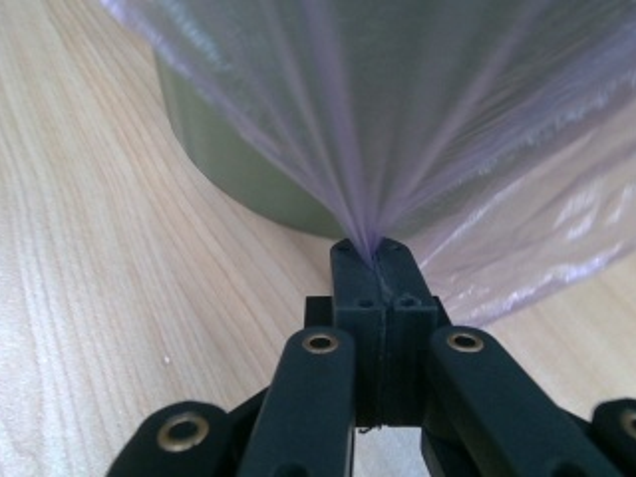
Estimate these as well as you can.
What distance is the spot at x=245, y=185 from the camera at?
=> 15.7 centimetres
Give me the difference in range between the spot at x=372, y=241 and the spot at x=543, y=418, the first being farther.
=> 4.9 centimetres
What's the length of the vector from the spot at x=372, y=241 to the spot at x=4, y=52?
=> 18.1 centimetres
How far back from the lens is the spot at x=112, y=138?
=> 17.1 centimetres
